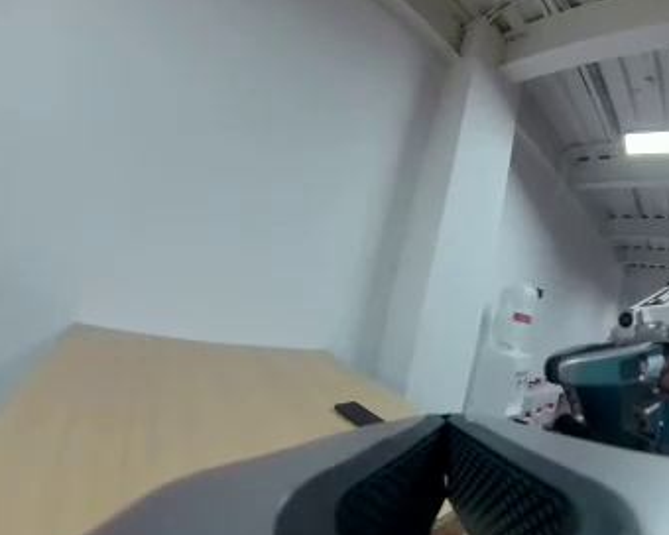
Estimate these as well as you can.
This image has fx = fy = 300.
Comparing how far the spot at pixel (579, 217) and the spot at pixel (412, 351) are from the camera, the farther is the spot at pixel (579, 217).
The 3D distance between the spot at pixel (579, 217) and the spot at pixel (197, 95) comes to 3.93 meters.
The distance from the spot at pixel (203, 248) to the spot at pixel (538, 337) is 2.96 meters.
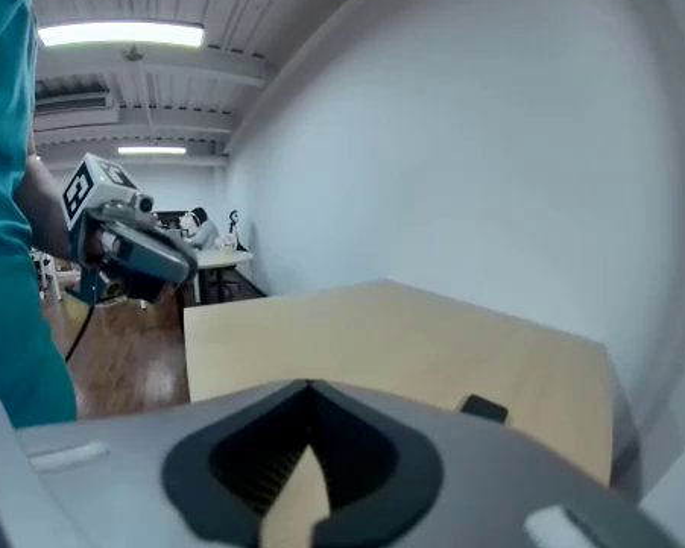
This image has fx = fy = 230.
Comparing how far the spot at pixel (492, 322) and the spot at pixel (442, 222) are from the camera, the farther is the spot at pixel (442, 222).
The 3D distance between the spot at pixel (272, 90) and the spot at pixel (442, 222) comes to 2.37 meters.
The distance from the spot at pixel (181, 120) to the spot at pixel (231, 257) is 3.05 meters.
